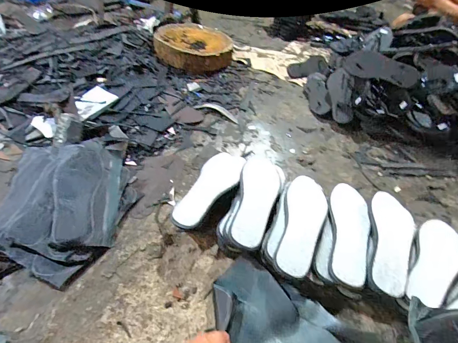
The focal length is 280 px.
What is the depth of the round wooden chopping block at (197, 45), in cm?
130.6
